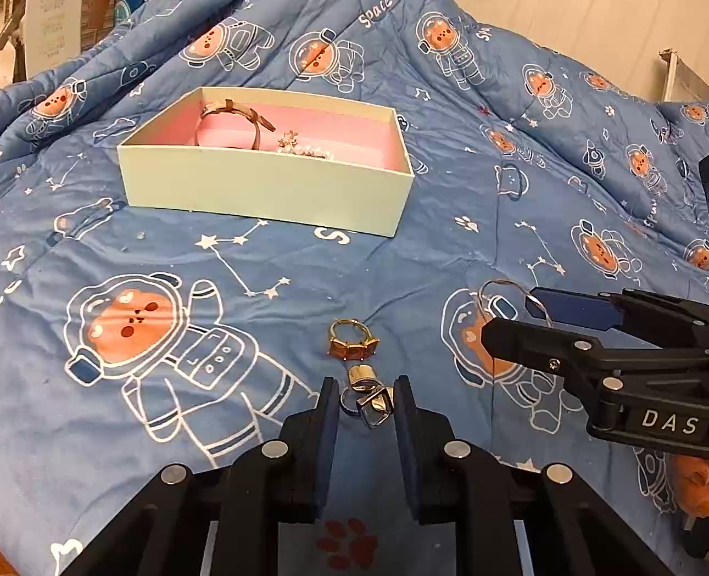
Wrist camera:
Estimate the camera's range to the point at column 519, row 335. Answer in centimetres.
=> 12.7 centimetres or so.
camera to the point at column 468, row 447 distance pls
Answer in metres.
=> 0.076 metres from the camera.
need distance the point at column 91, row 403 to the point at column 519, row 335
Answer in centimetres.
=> 18.4 centimetres
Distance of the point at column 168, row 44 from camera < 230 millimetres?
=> No.
